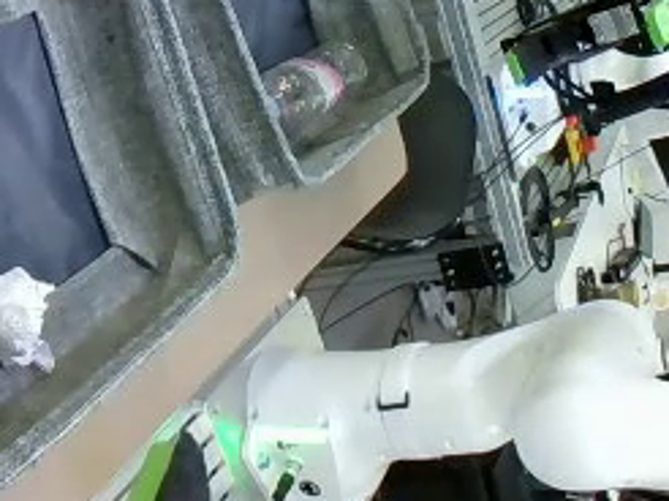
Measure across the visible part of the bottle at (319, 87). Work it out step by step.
Real size ≈ 5.6 cm
Endpoints: (303, 55), (334, 116)
Apparent size = √((334 − 303)² + (116 − 55)²) = 68 px
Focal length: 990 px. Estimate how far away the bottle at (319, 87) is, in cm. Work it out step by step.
Distance from the camera = focal length × real size ÷ apparent size = 990 × 5.6 ÷ 68 = 81.5 cm
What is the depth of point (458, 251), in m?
2.090
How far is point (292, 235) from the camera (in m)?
0.836
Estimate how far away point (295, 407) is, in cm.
94.8
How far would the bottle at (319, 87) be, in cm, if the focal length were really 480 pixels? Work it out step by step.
Distance from the camera = focal length × real size ÷ apparent size = 480 × 5.6 ÷ 68 = 39.5 cm
